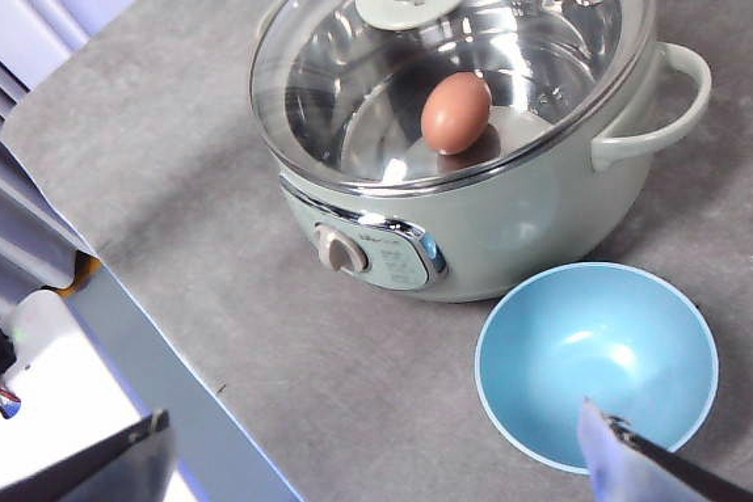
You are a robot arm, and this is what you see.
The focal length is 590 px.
**Question:** With the gripper camera fixed, should the blue plate at pixel (x=604, y=333) be shifted right or left to centre it horizontally?
**Answer:** Left.

**Question:** If the robot moves its gripper to the left, does the gripper head away from the brown egg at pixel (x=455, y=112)? (Y/N)
**Answer:** Y.

**Question:** In the camera frame, which vertical direction should the end effector take to move toward the brown egg: up or down?
**Answer:** Up.

**Question:** In image coordinates, must the blue plate at pixel (x=604, y=333) move up or down to reach the brown egg?
**Answer:** Up.

